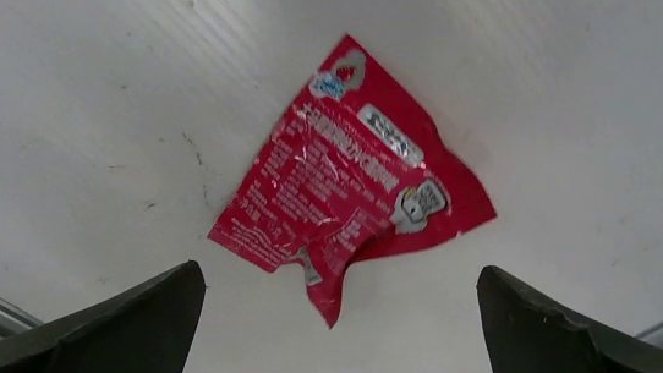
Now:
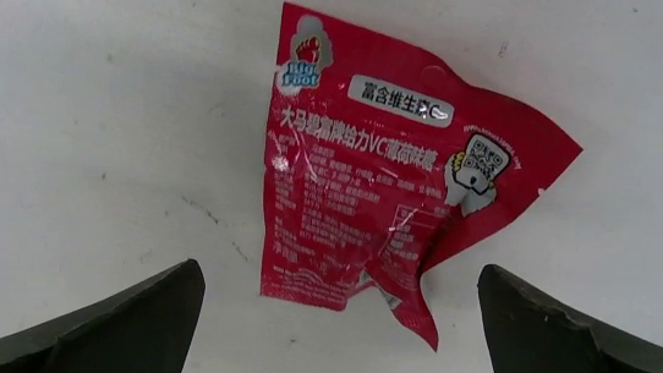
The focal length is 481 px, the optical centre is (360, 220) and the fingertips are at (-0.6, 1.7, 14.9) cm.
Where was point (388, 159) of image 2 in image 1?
[364, 172]
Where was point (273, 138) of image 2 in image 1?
[286, 121]
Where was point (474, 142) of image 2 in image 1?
[425, 184]
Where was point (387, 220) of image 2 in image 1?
[345, 215]
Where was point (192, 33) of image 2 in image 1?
[267, 20]
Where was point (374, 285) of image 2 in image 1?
[302, 262]
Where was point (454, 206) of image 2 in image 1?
[393, 223]
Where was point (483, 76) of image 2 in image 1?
[453, 144]
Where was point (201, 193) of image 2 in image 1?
[200, 137]
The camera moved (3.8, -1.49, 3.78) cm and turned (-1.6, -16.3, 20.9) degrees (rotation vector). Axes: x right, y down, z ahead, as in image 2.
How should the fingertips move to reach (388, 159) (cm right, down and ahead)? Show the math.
In image 1: (364, 172)
Lens distortion: small
Without the rotation = (364, 172) rotated by (1.6, 16.3, -20.9) degrees = (481, 133)
Parallax in x = 481 − 388 = 93 px
Pixels from centre = 481 − 360 = 121 px
Depth = (focal length × move right − pixels from centre × move ahead) ÷ parallax = (481 × 3.8 − 121 × 3.78) ÷ 93 = (1827.8 − 457.38) ÷ 93 = 1370.42 ÷ 93 = 14.7 cm
Right of the camera = (x − centre x) × depth ÷ focal length = (388 − 360) × 14.7 ÷ 481 = 0.9 cm
Down from the camera = (y − centre y) × depth ÷ focal length = (159 − 220) × 14.7 ÷ 481 = -1.9 cm
Offset = (right, down, depth) − fingertips = (0.9, -1.9, 14.7) − (-0.6, 1.7, 14.9) = (1.5, -3.6, -0.2) cm
Would the fingertips close on that exact spot? no
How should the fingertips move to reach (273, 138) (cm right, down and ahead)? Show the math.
In image 1: (286, 121)
Lens distortion: small
Without the rotation = (286, 121) rotated by (1.6, 16.3, -20.9) degrees = (388, 117)
Parallax in x = 388 − 273 = 115 px
Pixels from centre = 388 − 360 = 28 px
Depth = (focal length × move right − pixels from centre × move ahead) ÷ parallax = (481 × 3.8 − 28 × 3.78) ÷ 115 = (1827.8 − 105.84) ÷ 115 = 1721.96 ÷ 115 = 15.0 cm
Right of the camera = (x − centre x) × depth ÷ focal length = (273 − 360) × 15.0 ÷ 481 = -2.7 cm
Down from the camera = (y − centre y) × depth ÷ focal length = (138 − 220) × 15.0 ÷ 481 = -2.6 cm
Offset = (right, down, depth) − fingertips = (-2.7, -2.6, 15.0) − (-0.6, 1.7, 14.9) = (-2.1, -4.3, 0.1) cm
Would the fingertips close on that exact spot? no
